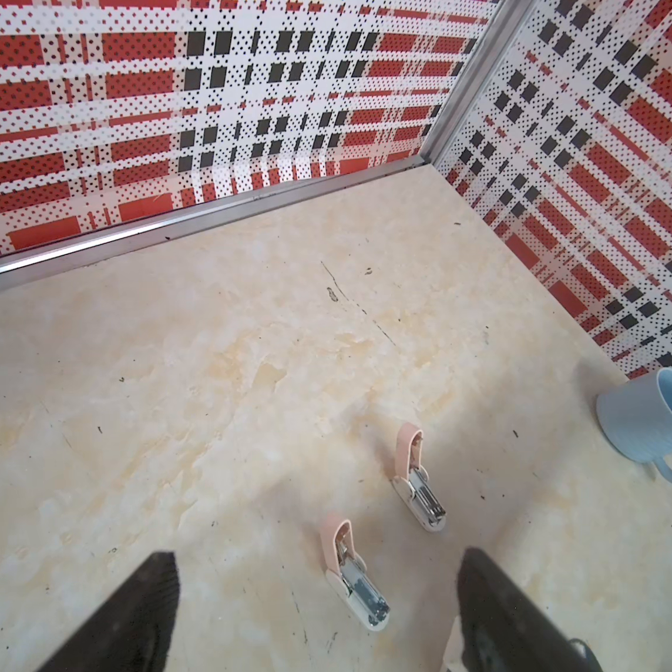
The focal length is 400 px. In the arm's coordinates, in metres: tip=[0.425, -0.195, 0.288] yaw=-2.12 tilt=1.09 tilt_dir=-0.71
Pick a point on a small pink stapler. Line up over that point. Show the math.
Small pink stapler: pixel (412, 478)
Going straight down, the gripper lands at: (212, 622)
Gap right in the image: about 0.183 m
Gap up in the image: about 0.114 m
Image right, in the arm's axes = (cos(yaw), sin(yaw)) = (cos(-2.12), sin(-2.12)) = (-0.522, -0.853)
Image up, in the arm's axes = (-sin(yaw), cos(yaw)) = (0.853, -0.522)
Move = gap right * image right + gap up * image up = 0.183 * (-0.522, -0.853) + 0.114 * (0.853, -0.522) = (0.002, -0.216) m
New position = tip + move = (0.425, -0.195) + (0.002, -0.216) = (0.427, -0.411) m
Distance to move = sqrt(0.002^2 + (-0.216)^2) = 0.216 m
Already lined up (within 0.02 m)? 0.216 >= 0.02, so no
